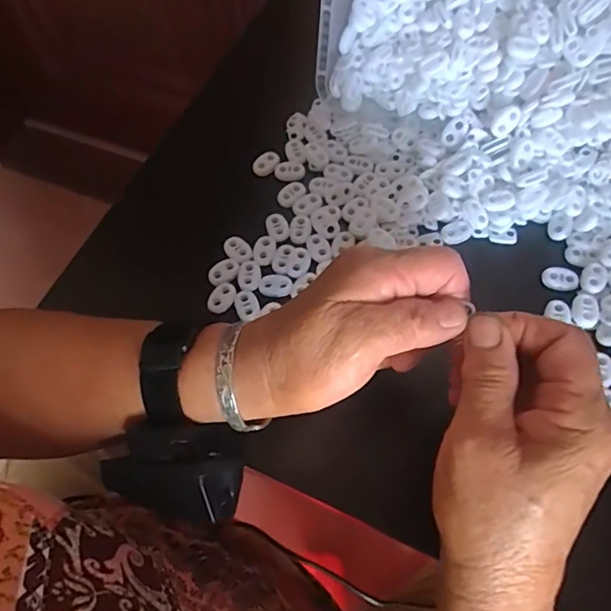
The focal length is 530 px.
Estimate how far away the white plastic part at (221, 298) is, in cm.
35.3
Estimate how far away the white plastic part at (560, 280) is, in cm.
34.8
